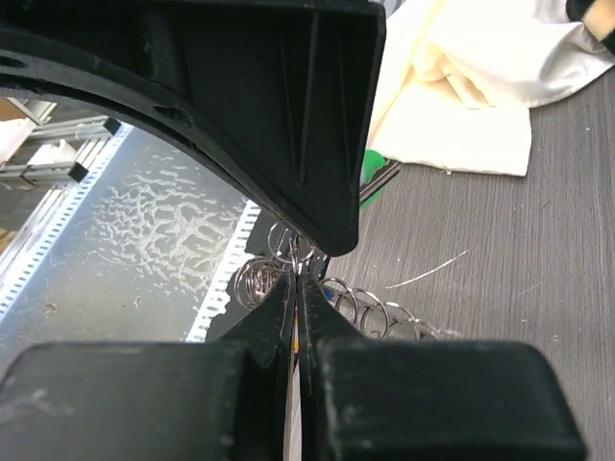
[INFO] pixel x=476, y=205 compared to pixel x=183, y=281, nearer: pixel x=476, y=205
[INFO] closest between pixel x=390, y=39 and pixel x=373, y=240: pixel x=373, y=240
[INFO] depth to pixel x=576, y=429: 3 cm
[INFO] pixel x=410, y=130 depth (from camera): 42 cm
[INFO] sensor-to-pixel x=237, y=254 distance: 43 cm
